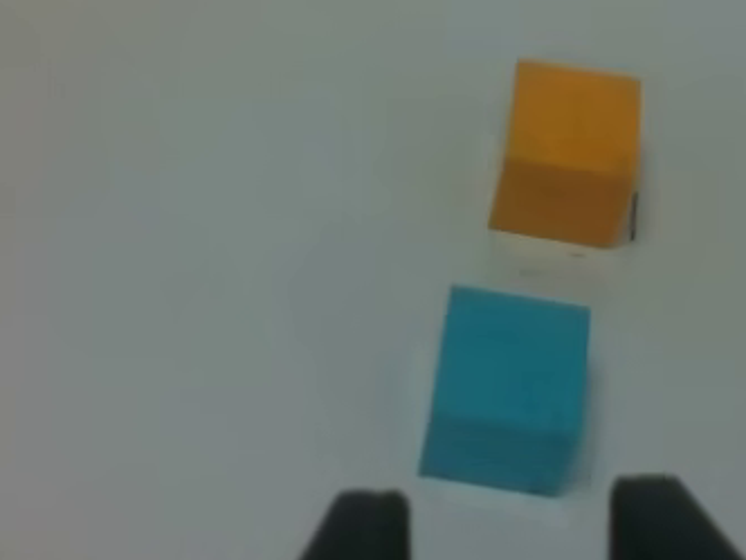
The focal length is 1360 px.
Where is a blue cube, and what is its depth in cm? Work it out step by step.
Location: (508, 396)
Endpoints: (494, 487), (527, 297)
Apparent size = sqrt((527 - 494)^2 + (487 - 297)^2) = 193 px
Actual size ≈ 5.3 cm
Depth = focal length * actual size / apparent size = 1360 * 5.3 / 193 = 37.3 cm
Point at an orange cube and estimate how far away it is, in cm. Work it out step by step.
Location: (574, 140)
Endpoints: (557, 238), (586, 70)
Apparent size = sqrt((586 - 557)^2 + (238 - 70)^2) = 170 px
Actual size ≈ 5.4 cm
Depth = focal length * actual size / apparent size = 1360 * 5.4 / 170 = 43.2 cm
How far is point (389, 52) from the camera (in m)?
0.474
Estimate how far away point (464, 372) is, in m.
0.362
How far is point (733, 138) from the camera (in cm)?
47.0
